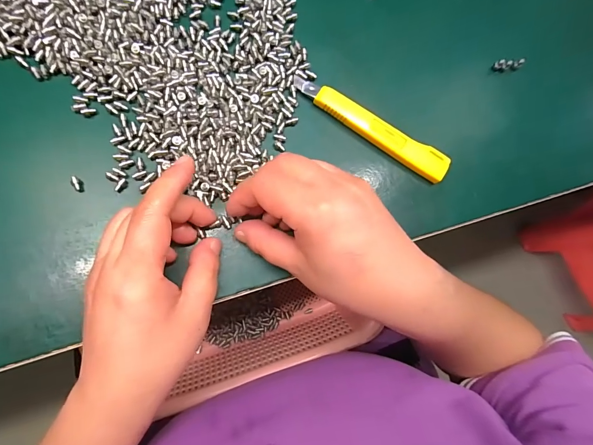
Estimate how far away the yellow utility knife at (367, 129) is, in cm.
26.2
